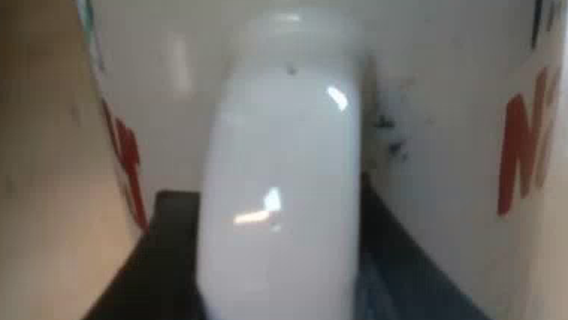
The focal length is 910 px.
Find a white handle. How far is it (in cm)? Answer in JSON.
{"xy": [277, 269], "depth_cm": 8.7}
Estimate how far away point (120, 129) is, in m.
0.152
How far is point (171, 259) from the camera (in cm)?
8.8
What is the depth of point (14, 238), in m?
0.227
